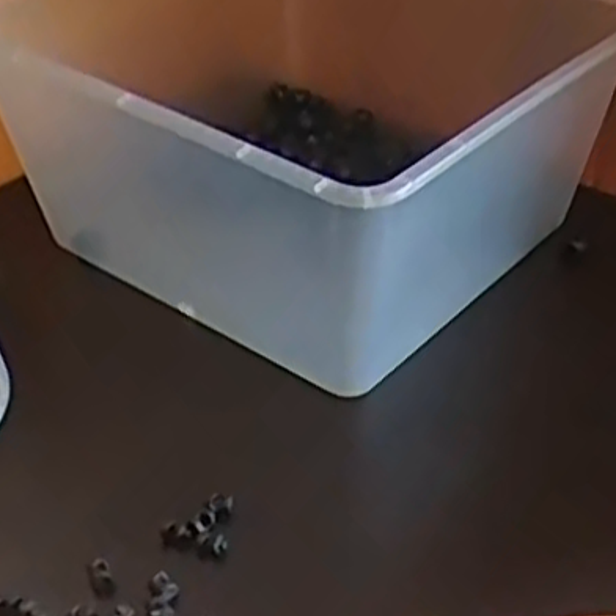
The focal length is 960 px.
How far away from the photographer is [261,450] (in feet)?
1.744

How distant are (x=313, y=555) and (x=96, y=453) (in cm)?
14.1

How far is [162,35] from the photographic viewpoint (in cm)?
66.3

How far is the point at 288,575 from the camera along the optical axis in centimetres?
53.5

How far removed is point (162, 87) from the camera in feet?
2.248

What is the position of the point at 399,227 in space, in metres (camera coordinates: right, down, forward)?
(0.042, -0.036, 0.435)

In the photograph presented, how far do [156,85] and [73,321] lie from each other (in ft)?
0.601

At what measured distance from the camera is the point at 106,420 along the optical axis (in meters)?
0.573

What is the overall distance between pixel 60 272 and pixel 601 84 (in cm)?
34.5

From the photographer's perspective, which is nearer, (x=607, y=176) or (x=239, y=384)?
(x=239, y=384)

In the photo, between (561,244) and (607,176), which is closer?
(561,244)

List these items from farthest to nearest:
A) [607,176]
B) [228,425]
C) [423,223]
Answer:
1. [607,176]
2. [228,425]
3. [423,223]

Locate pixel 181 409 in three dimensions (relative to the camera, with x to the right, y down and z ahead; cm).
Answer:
(-7.1, 5.8, 55.7)

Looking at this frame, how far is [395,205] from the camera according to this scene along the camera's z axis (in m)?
0.414

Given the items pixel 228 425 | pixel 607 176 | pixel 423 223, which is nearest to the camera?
pixel 423 223

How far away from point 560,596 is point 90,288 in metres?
0.349

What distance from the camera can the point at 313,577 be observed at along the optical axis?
0.533 m

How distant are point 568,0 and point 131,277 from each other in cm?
31.8

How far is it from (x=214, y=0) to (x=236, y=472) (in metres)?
0.340

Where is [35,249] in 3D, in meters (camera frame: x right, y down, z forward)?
(-0.166, -0.035, 0.616)

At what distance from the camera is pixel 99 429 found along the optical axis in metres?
0.573

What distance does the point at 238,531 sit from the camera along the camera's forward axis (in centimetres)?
54.0
